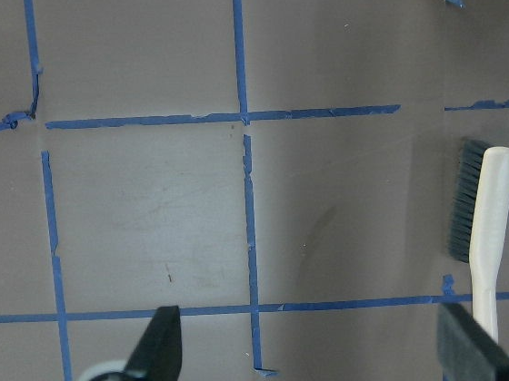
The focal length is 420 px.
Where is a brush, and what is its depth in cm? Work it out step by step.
Location: (487, 167)
Opposite edges: (450, 237), (503, 242)
Apparent size = sqrt((503 - 450)**2 + (242 - 237)**2) = 53 px
Physical size ~ 6.2 cm
Distance = focal length * physical size / apparent size = 420 * 6.2 / 53 = 49.1 cm
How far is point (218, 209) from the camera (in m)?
0.511
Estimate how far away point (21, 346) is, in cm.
52.8
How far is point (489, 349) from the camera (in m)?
0.114
